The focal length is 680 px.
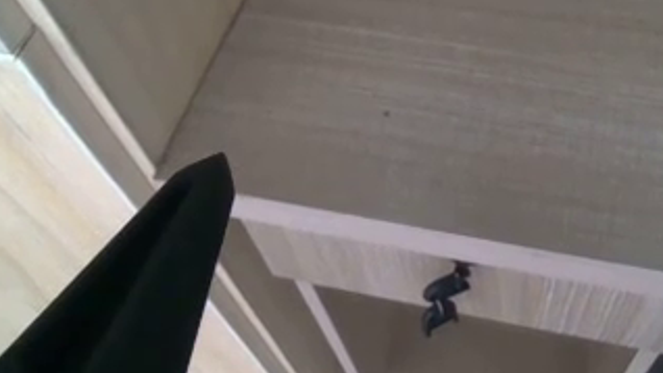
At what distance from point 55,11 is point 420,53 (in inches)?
7.80

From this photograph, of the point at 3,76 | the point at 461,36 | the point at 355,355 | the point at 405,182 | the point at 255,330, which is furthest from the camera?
the point at 355,355

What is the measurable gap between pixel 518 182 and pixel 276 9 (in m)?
0.195

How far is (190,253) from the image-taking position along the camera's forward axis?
11.3 cm

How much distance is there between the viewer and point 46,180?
1.302 ft

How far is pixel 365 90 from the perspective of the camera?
39.9 cm

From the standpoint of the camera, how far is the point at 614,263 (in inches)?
12.49

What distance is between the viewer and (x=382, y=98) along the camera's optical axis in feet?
1.293

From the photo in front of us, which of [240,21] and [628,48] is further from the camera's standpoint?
[240,21]

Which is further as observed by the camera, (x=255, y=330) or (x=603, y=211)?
(x=255, y=330)

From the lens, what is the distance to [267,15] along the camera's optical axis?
1.450 ft

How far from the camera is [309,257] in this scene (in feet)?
1.491

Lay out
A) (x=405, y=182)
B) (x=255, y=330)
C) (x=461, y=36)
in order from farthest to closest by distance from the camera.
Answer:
(x=255, y=330)
(x=461, y=36)
(x=405, y=182)

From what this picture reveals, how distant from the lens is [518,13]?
0.416 m

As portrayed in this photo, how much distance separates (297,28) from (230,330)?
0.252m

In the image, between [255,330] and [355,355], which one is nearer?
[255,330]

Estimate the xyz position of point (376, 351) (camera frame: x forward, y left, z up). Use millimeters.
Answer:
(814, -54, -196)

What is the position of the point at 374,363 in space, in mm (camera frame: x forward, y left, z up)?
(814, -52, -211)

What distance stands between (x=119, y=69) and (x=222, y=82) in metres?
0.080

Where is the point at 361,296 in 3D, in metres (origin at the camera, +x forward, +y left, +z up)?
(0.704, -0.032, -0.113)

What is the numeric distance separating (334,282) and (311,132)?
13.3 cm

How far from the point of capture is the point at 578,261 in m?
0.324

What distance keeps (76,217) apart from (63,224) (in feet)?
0.068
